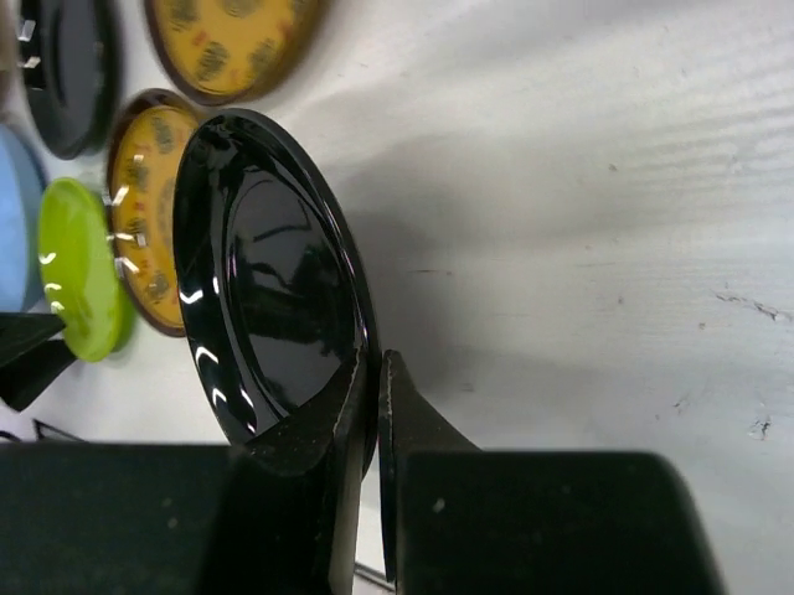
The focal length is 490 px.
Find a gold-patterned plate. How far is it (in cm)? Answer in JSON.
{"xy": [158, 123], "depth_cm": 30.0}
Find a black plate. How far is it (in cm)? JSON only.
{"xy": [67, 48], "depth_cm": 36.6}
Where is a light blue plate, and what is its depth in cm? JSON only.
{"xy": [20, 176], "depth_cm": 42.4}
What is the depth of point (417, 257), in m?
0.205
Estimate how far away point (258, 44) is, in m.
0.237
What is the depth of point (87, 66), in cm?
34.9
